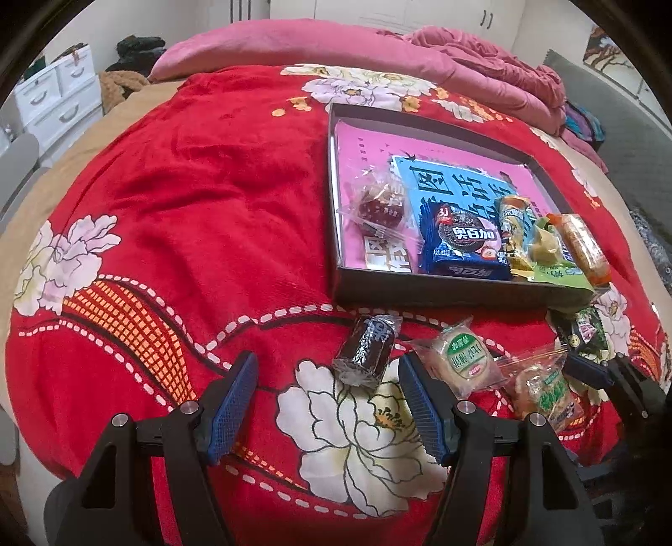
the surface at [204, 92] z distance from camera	29.7 centimeters
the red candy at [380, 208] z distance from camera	15.8 centimeters
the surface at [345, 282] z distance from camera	13.4 centimeters
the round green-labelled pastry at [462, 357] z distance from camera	12.2 centimeters
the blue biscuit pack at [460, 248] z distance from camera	15.0 centimeters
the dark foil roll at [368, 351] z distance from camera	11.9 centimeters
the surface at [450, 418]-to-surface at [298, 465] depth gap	2.5 centimeters
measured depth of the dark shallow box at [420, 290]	13.8 centimeters
